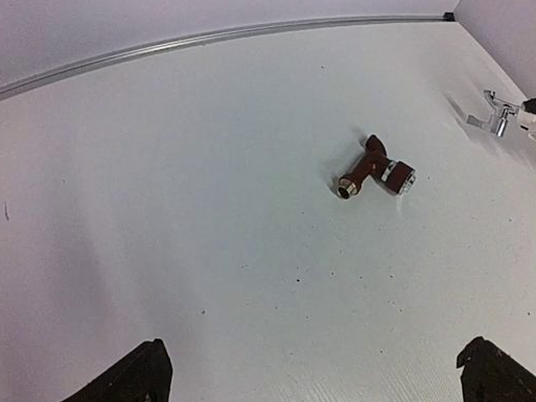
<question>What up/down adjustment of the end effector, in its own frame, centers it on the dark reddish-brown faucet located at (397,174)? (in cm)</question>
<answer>Move 8.8 cm down.</answer>
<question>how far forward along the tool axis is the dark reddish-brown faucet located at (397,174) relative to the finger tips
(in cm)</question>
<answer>Approx. 33.1 cm.</answer>
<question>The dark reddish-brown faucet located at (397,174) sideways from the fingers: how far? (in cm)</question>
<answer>Estimate: 9.3 cm to the right.</answer>
